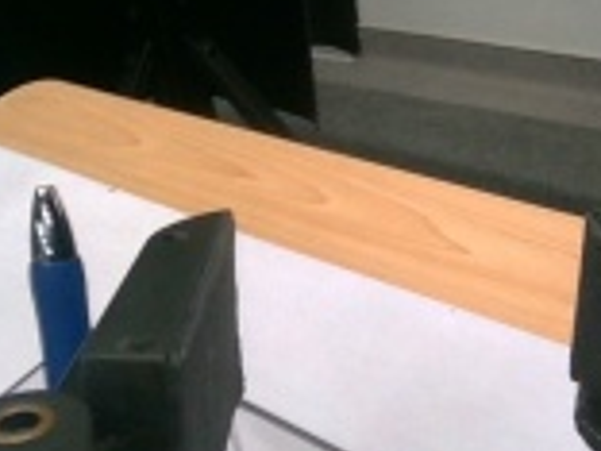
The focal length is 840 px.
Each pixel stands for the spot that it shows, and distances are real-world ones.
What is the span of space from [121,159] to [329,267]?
0.638 ft

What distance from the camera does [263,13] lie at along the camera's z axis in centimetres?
139.5

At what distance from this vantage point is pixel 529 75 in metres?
1.734

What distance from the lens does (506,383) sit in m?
0.294

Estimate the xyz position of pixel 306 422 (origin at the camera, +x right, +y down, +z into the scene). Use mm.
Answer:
(2, 69, 293)

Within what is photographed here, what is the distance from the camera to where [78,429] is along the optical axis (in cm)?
6.8

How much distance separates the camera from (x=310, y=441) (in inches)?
6.35

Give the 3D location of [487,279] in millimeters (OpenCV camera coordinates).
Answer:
(83, 24, 367)

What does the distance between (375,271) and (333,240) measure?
0.034 m

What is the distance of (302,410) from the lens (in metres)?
0.298

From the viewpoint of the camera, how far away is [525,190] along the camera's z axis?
1494mm

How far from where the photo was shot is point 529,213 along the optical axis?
0.398m

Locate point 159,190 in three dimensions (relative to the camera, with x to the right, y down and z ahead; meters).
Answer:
(-0.077, -0.019, 0.469)

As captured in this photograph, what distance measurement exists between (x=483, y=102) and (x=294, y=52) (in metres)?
0.528

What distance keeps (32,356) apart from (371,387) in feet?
0.465

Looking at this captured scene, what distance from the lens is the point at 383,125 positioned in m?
1.750
